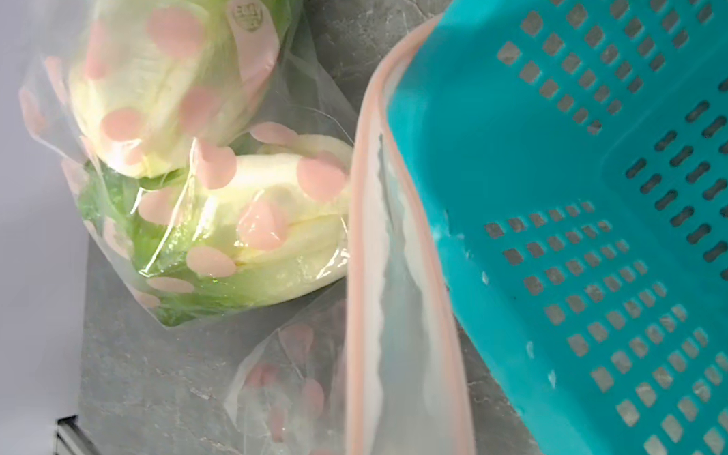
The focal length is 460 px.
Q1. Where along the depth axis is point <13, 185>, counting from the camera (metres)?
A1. 0.607 m

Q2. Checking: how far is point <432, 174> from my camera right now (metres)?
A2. 0.150 m

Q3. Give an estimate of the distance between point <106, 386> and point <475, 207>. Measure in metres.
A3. 0.585 m

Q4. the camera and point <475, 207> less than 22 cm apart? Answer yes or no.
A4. yes

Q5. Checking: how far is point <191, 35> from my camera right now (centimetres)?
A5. 24.7 cm

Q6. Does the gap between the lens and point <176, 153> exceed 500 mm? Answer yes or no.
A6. no

